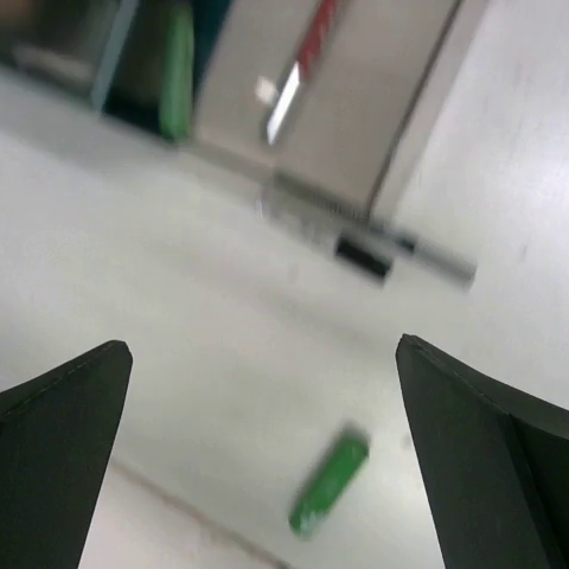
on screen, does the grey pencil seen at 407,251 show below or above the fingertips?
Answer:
Above.
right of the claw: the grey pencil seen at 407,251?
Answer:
Yes.
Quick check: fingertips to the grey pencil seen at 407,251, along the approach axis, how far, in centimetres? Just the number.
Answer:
9.8
